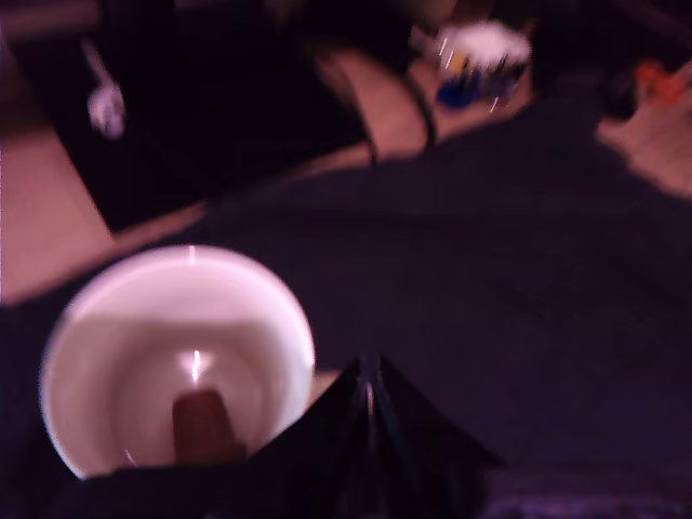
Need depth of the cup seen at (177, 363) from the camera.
8.2 in.

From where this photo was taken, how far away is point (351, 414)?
3.7 in.

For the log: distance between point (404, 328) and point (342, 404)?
6.4 in.

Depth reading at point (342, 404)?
3.9 in.

